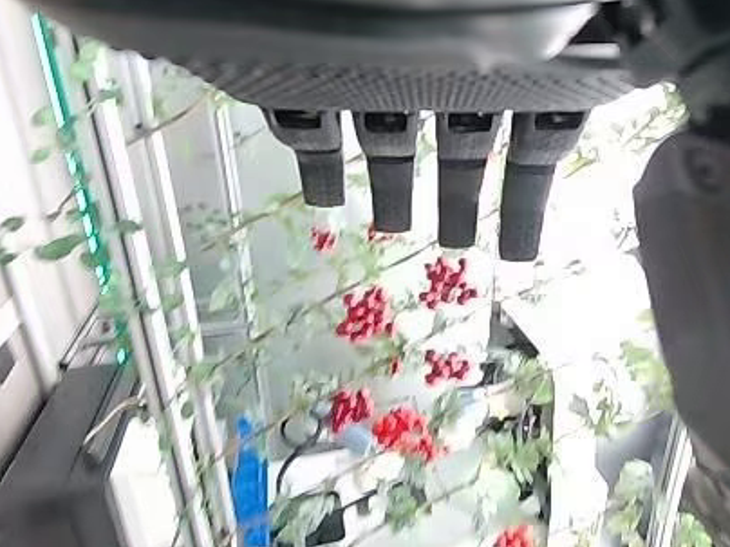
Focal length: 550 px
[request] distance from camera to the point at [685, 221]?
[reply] about 2.8 in
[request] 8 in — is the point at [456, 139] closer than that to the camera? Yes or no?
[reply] yes
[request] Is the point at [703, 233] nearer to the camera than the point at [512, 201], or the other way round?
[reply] the point at [703, 233]
